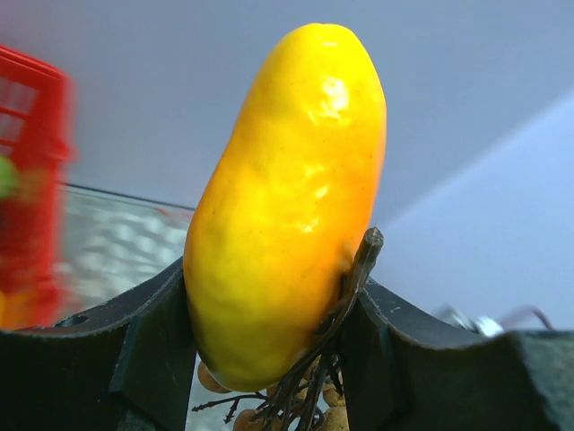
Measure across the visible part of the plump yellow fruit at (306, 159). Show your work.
Actual size ≈ 10.7 cm
Opposite edges: (213, 377), (358, 39)
Apparent size = sqrt((358 - 213)^2 + (377 - 39)^2) = 368 px
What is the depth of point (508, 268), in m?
0.823
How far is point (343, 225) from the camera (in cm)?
9.6
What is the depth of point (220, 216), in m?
0.091
